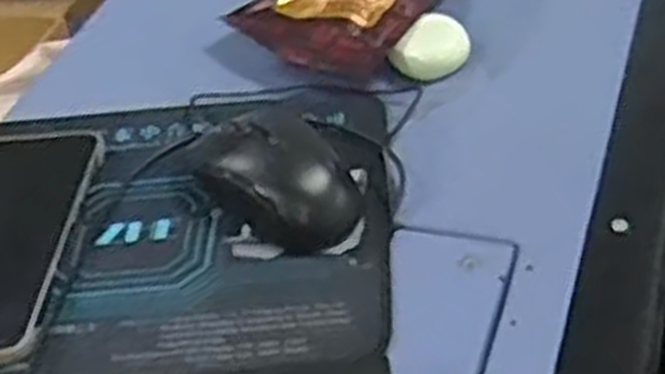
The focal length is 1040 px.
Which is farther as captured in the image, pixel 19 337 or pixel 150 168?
pixel 150 168

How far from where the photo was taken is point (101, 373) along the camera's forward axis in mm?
468

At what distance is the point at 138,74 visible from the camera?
2.237 feet

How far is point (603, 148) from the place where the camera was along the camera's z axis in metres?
0.54

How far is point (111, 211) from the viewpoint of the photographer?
553mm

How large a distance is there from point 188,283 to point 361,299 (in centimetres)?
8.6

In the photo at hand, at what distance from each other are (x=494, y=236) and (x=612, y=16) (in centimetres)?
21.8

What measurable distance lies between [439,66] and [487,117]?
0.08 metres

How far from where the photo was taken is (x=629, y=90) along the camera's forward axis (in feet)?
1.89

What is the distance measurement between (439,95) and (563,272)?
0.16 metres

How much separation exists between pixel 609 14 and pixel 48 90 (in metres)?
0.37

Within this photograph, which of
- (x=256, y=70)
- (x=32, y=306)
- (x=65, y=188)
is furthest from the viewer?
(x=256, y=70)

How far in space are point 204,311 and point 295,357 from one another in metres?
0.06

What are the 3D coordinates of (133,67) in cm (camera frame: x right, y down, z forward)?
(-13.0, -7.9, 68.9)

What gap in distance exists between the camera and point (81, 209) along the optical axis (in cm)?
55.0

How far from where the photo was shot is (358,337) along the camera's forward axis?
18.30 inches

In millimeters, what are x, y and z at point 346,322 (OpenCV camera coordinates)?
(7, 61, 471)

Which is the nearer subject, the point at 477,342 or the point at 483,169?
the point at 477,342

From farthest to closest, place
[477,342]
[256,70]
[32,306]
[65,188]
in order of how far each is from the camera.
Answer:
1. [256,70]
2. [65,188]
3. [32,306]
4. [477,342]

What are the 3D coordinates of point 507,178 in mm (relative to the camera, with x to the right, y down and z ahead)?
(91, -4, 534)

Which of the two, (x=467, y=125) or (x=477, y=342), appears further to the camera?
(x=467, y=125)

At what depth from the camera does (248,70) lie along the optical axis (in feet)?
2.16

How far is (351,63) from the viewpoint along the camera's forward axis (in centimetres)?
63.9
